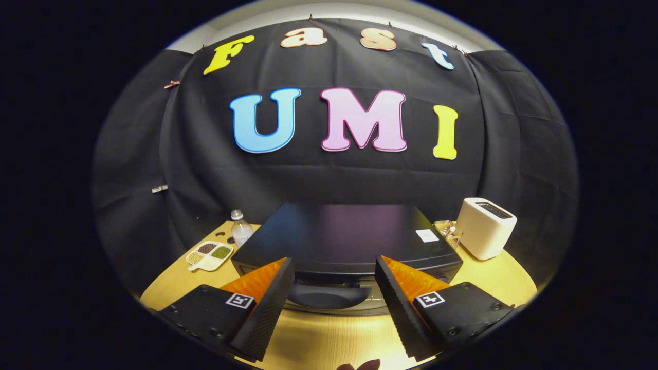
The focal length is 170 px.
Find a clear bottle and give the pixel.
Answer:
[240,228]

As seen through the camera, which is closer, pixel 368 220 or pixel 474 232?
pixel 368 220

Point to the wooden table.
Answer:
(493, 277)

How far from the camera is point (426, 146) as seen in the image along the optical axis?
2.064 feet

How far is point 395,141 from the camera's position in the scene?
622mm

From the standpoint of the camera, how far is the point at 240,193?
67.3cm

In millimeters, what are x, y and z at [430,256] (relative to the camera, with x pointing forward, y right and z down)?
(175, 124, 95)

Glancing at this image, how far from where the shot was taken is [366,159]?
2.118ft

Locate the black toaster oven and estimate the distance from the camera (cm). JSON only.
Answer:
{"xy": [344, 236], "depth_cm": 23.8}

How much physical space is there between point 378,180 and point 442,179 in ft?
1.107

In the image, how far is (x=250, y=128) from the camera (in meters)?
0.586

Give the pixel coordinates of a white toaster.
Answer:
(485, 227)

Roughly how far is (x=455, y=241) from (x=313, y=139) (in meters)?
0.636

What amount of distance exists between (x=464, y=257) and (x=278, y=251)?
1.666 feet

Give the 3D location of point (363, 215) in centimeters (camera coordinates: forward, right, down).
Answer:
(29.9, 5.4, 4.9)

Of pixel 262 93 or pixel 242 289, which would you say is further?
pixel 262 93

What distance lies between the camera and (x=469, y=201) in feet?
1.412

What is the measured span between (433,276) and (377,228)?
12.3cm

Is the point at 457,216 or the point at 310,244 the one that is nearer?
the point at 310,244

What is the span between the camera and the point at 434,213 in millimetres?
733

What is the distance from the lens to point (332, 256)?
0.194 metres
